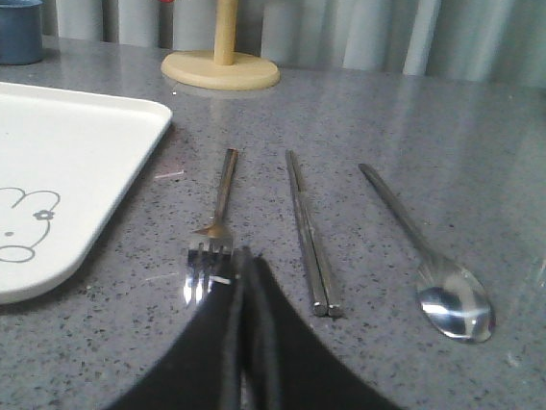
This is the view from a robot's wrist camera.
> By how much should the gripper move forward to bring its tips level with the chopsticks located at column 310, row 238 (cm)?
Looks like 15.2 cm.
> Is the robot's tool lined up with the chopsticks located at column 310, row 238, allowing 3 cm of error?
No
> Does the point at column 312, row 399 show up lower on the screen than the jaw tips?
Yes.
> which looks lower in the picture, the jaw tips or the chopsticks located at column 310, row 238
In the picture, the jaw tips appear lower than the chopsticks located at column 310, row 238.
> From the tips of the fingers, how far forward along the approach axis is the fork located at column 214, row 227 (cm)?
Still 15.1 cm.
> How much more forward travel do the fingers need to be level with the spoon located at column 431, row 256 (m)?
I'd say 0.145 m.
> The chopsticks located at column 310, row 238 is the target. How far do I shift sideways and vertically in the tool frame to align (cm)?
Shift 4.1 cm right and 6.8 cm down.
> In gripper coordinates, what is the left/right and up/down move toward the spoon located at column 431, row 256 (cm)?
Shift 11.0 cm right and 7.5 cm down.
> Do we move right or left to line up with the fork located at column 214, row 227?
Should be left.
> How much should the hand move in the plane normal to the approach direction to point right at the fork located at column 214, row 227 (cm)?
The gripper should go 1.6 cm left and 6.0 cm down.
